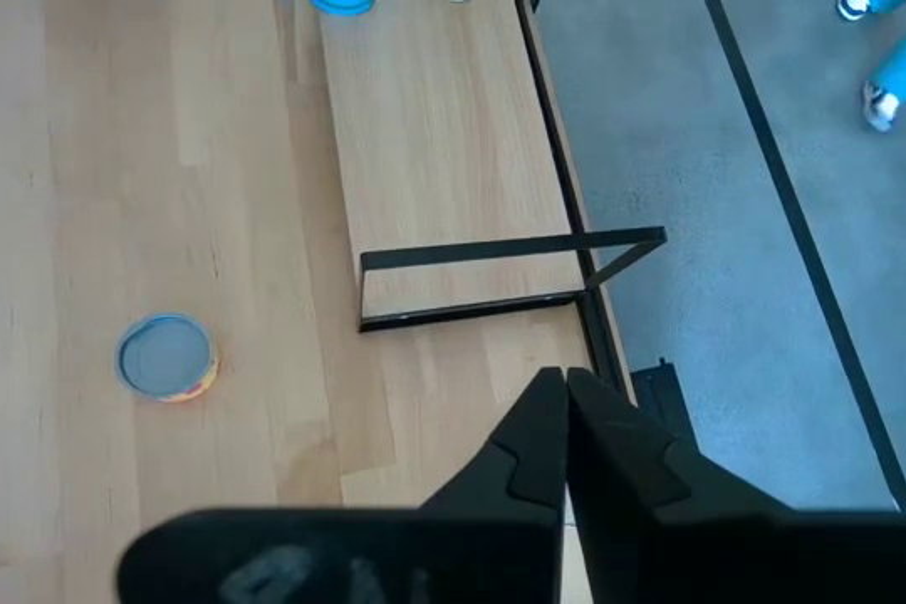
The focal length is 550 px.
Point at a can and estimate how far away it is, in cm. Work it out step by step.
Position in the image: (165, 353)
Endpoints: (166, 314), (166, 401)
Span in pixels = 401 - 314 = 87 px
Actual span ~ 6.5 cm
Depth = focal length * actual span / span in pixels = 550 * 6.5 / 87 = 41.1 cm
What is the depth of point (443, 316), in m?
0.488
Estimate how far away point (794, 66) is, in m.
2.007
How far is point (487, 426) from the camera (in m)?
0.476
